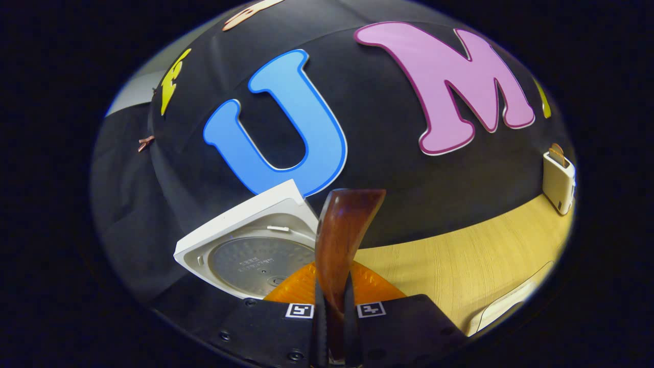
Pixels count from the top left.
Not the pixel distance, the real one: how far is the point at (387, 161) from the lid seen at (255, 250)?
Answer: roughly 24.8cm
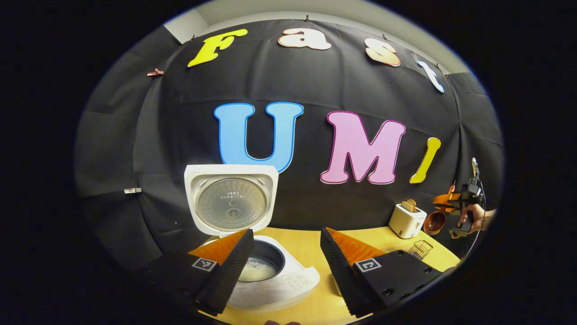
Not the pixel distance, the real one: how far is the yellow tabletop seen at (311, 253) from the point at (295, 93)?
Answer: roughly 72.9cm
